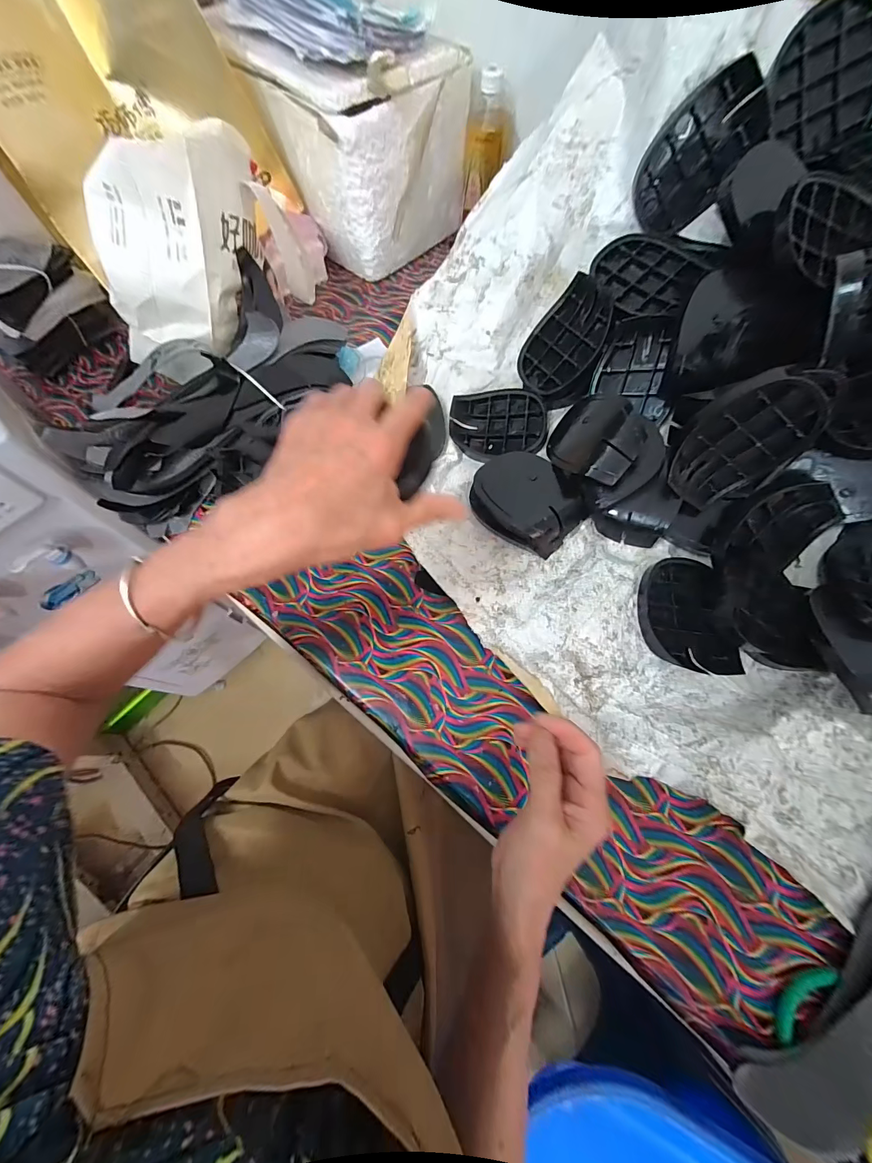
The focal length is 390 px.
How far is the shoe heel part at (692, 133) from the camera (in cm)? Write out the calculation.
Opposite edges: (760, 71), (639, 226)
Real span ~ 21.2 cm
Apparent span = sqrt((760 - 639)**2 + (226 - 71)**2) = 197 px
Depth = focal length * real span / apparent span = 390 * 21.2 / 197 = 42.0 cm
